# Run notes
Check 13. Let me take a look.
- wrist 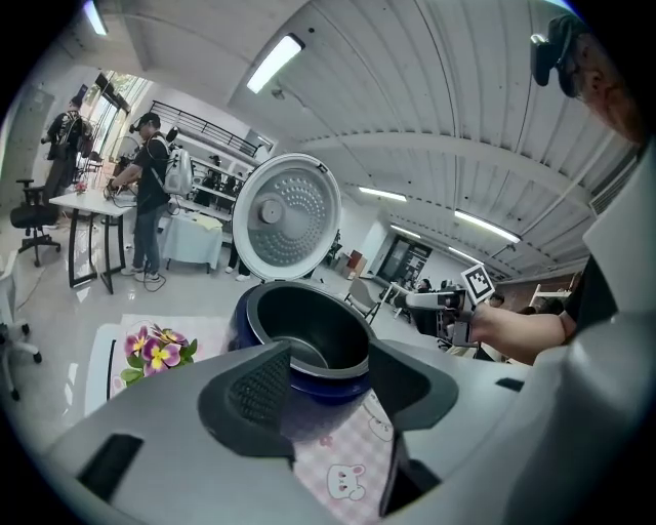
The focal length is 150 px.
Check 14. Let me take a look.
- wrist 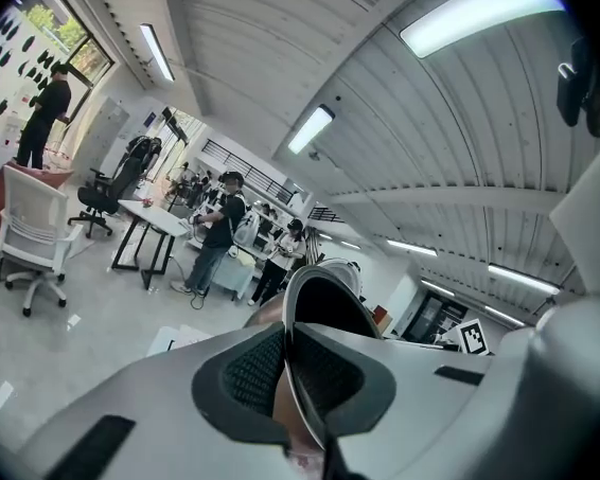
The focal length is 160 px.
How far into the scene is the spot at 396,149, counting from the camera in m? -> 1.75 m.
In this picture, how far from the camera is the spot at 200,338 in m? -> 0.43 m.
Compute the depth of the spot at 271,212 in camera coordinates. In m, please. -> 3.65 m.
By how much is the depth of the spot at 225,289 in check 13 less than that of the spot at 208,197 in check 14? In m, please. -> 1.22 m.
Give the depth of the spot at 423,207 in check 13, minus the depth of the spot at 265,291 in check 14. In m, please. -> 0.92 m.
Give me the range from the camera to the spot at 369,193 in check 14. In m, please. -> 2.95 m.
